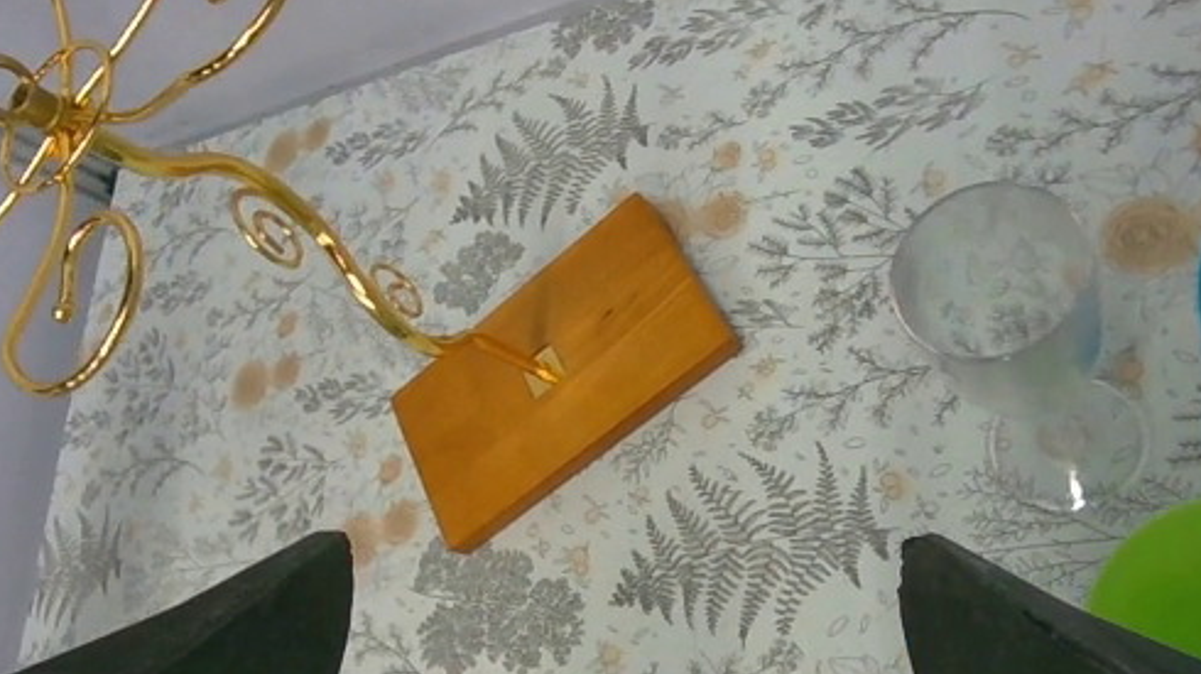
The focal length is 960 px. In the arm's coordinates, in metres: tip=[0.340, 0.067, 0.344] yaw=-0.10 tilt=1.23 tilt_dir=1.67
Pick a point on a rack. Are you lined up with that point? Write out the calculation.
Rack: pixel (69, 106)
Going straight down, the gripper lands at: (1003, 671)
Gap right in the image ≈ -0.220 m
Gap up in the image ≈ 0.172 m
Image right, in the arm's axes = (cos(yaw), sin(yaw)) = (cos(-0.10), sin(-0.10)) = (0.995, -0.100)
Image up, in the arm's axes = (-sin(yaw), cos(yaw)) = (0.100, 0.995)
Move = gap right × image right + gap up × image up = -0.220 × (0.995, -0.100) + 0.172 × (0.100, 0.995) = (-0.202, 0.193) m
Goal = tip + move = (0.340, 0.067) + (-0.202, 0.193) = (0.138, 0.260) m
Length of the move = √((-0.202)² + 0.193²) = 0.279 m
Lined up (within 0.02 m)? 0.279 ≥ 0.02, so no
